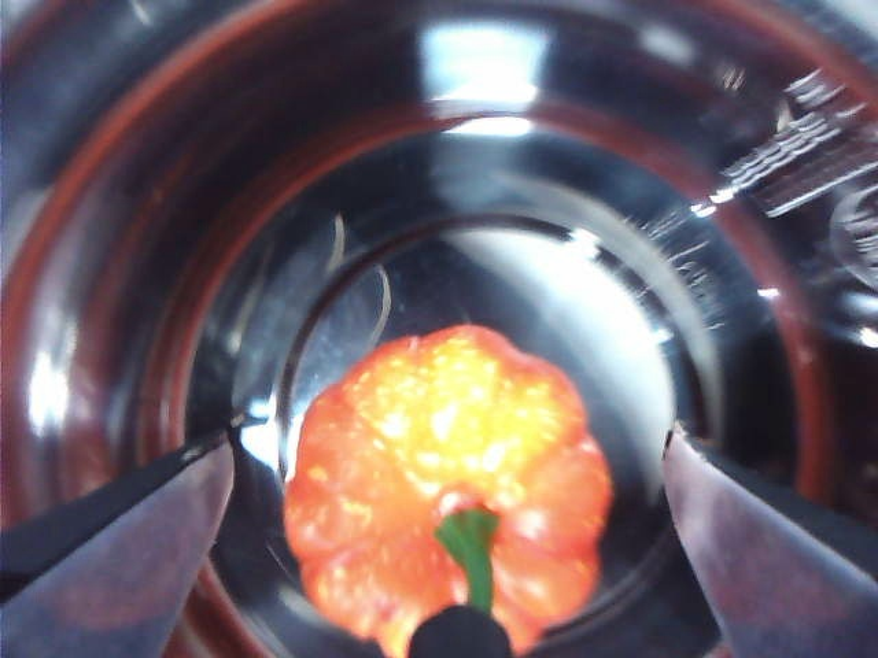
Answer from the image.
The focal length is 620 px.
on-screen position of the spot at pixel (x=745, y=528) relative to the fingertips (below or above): below
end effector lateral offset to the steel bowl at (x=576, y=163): right: 39 mm
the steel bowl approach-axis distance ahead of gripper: 81 mm
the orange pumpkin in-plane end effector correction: left: 0 mm, down: 3 mm
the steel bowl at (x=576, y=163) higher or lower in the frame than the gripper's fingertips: higher
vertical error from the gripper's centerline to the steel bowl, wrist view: up: 50 mm
